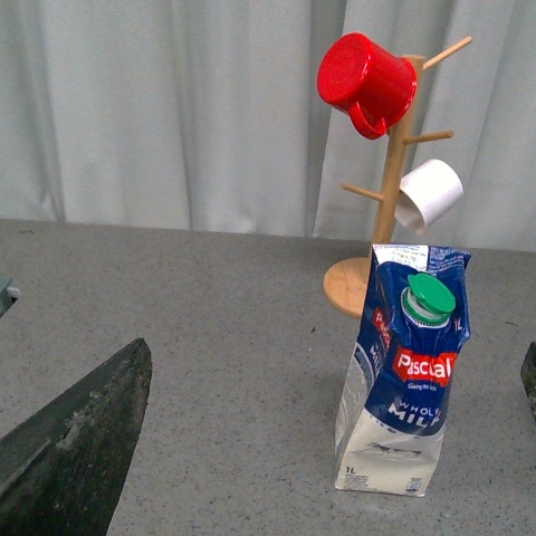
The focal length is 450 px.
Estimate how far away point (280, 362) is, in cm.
48.1
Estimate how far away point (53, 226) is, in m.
0.702
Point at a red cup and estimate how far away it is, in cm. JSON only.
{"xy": [367, 83], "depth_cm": 39.3}
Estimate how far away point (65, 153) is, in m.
0.655
